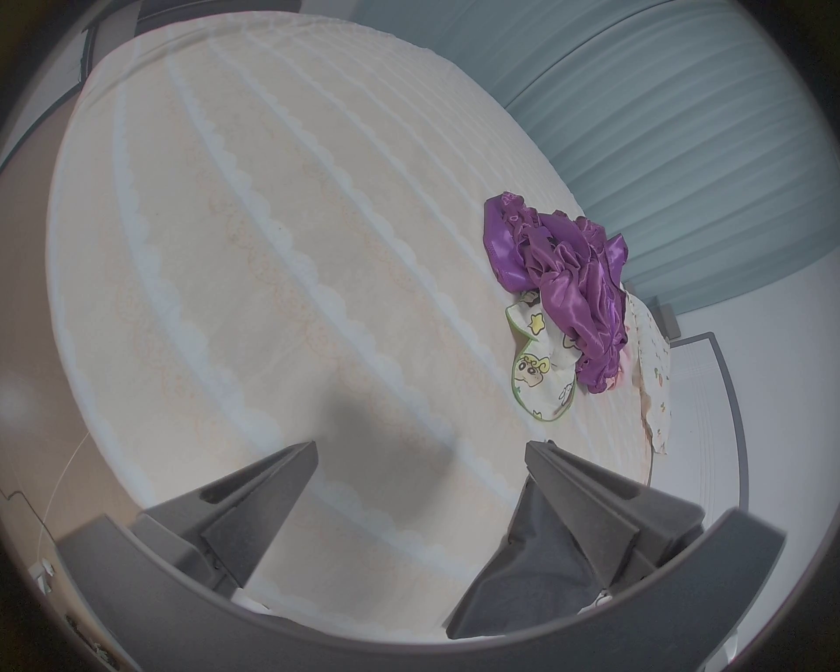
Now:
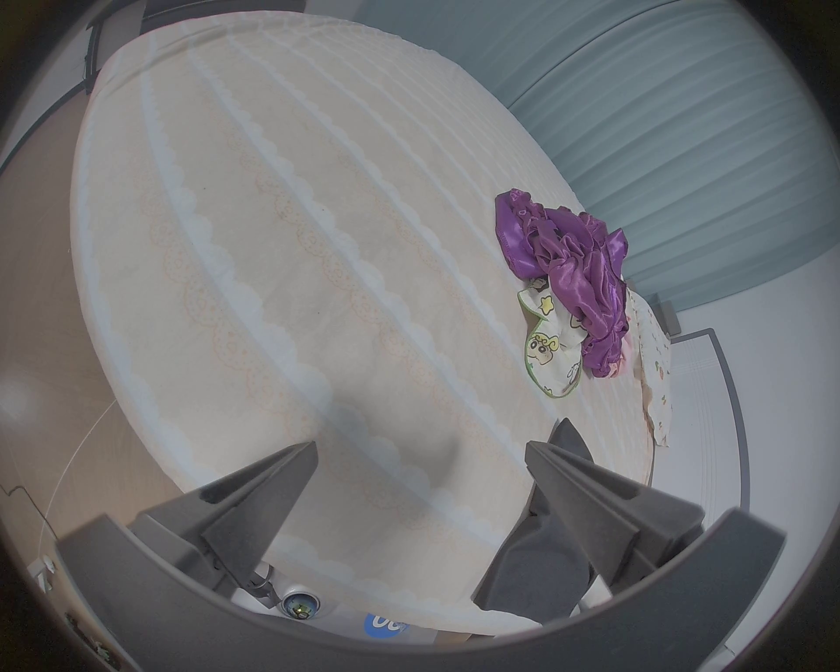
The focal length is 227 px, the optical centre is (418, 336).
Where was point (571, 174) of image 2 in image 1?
[570, 174]
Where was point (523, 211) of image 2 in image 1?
[514, 217]
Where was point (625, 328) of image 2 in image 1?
[623, 340]
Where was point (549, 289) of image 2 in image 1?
[540, 305]
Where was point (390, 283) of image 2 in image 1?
[352, 309]
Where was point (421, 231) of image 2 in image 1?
[393, 245]
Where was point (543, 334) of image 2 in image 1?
[533, 356]
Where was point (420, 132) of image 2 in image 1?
[403, 133]
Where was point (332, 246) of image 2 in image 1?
[287, 271]
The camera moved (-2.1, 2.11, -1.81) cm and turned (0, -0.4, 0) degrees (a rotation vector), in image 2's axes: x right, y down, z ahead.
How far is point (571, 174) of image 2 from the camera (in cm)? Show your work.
Match in image 1: (570, 174)
Lens distortion: too large to triangulate
Estimated depth: about 100.0 cm
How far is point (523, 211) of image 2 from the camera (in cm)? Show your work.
Match in image 1: (514, 217)
Lens distortion: too large to triangulate
Estimated depth: about 27.7 cm
